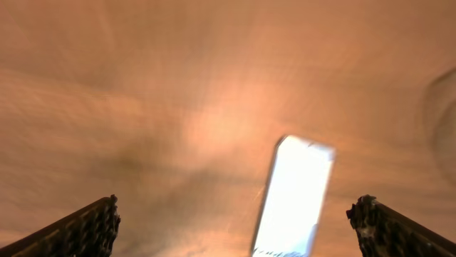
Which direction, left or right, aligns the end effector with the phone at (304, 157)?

Right

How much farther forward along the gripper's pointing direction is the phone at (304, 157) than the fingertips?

19.9 cm

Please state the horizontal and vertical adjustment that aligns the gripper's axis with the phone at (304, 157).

10.5 cm to the right, 10.3 cm down

